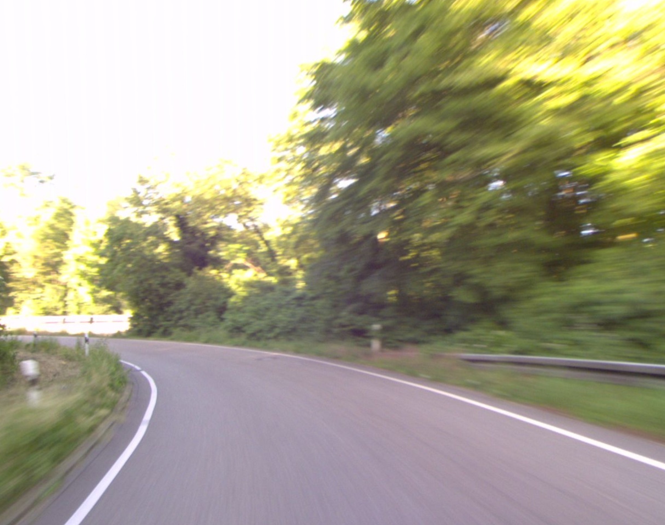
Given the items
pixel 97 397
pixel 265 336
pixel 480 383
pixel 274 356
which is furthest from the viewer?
pixel 265 336

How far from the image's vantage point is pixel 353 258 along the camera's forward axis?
1834 centimetres

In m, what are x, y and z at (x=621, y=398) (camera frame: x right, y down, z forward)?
(3.76, 1.81, 6.55)

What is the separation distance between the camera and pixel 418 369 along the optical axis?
11494 millimetres

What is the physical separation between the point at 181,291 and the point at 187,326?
3.31 meters

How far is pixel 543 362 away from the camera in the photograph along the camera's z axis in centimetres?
963

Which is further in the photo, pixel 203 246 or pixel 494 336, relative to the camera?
pixel 203 246

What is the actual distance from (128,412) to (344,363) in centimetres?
731

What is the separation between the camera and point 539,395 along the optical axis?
729 centimetres

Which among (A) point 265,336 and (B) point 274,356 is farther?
(A) point 265,336

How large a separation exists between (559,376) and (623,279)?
2.53 meters

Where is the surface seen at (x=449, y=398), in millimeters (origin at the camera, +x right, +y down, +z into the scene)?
(2092, 2494, 8922)

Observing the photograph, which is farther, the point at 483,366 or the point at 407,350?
the point at 407,350

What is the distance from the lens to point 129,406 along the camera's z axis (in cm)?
1005

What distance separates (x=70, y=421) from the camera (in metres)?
6.99

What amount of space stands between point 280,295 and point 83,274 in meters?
64.9

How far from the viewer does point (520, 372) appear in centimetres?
876

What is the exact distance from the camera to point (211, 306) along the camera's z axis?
3000 cm

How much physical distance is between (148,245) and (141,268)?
2.43 m

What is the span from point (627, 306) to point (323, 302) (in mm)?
14275

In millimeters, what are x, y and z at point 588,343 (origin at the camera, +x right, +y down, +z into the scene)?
(4113, 1353, 8202)

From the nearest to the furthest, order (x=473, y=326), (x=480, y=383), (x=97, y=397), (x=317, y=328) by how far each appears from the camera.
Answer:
(x=97, y=397)
(x=480, y=383)
(x=473, y=326)
(x=317, y=328)

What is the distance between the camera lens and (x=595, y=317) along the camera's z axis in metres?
8.65
